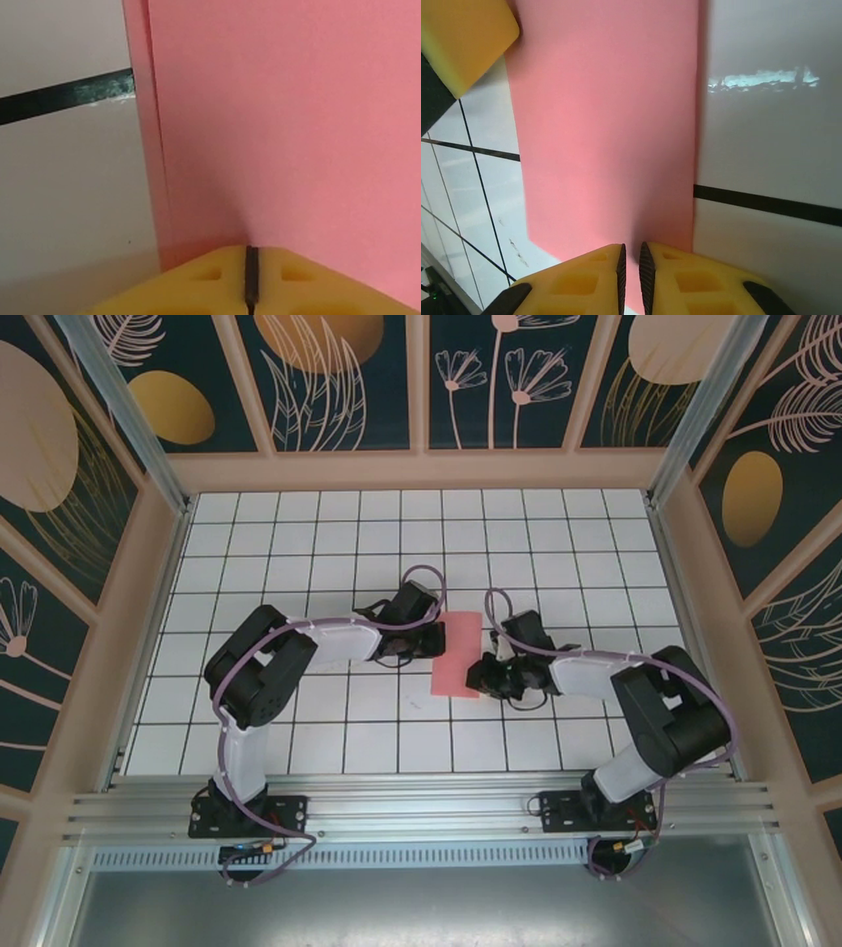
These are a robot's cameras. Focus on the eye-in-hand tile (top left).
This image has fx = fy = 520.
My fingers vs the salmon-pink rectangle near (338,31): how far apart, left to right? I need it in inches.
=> right 0.7 in
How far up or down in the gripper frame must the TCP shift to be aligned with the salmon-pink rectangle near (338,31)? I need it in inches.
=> up 1.4 in
